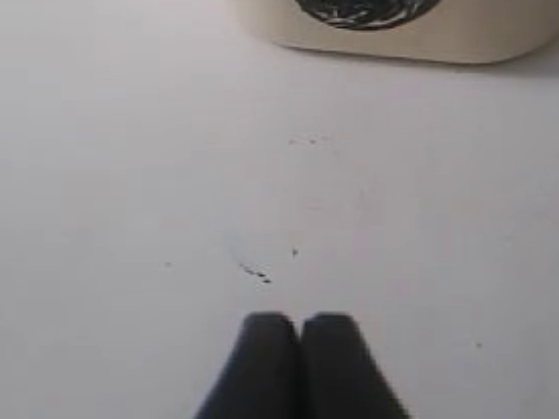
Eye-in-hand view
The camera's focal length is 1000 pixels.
Say the depth of the spot at pixel <501, 202>.
Answer:
I'd say 35.8 centimeters.
Checking: how far is the spot at pixel <303, 381> from the spot at pixel <153, 112>?
Answer:
Just about 31.7 centimeters.
How much is the distance from the spot at pixel <236, 285> to the spot at pixel <409, 332>?
Answer:
~5.9 centimeters
Give the depth of the spot at pixel <236, 285> relative to the camera.
Answer:
Close to 33.5 centimeters.
Tell me how far into the scene the spot at pixel <303, 381> sits, measured from the camera.
Answer:
It's 9.9 centimeters away.
Hey, which is nearer the camera, the spot at pixel <409, 332> or the spot at pixel <153, 112>?
Answer:
I'd say the spot at pixel <409, 332>.
Estimate the camera's range to the spot at pixel <555, 261>.
Answer:
Looks like 33.5 centimeters.
What's the distance to the spot at pixel <208, 94> from the camera position?
Answer:
Somewhere near 41.3 centimeters.
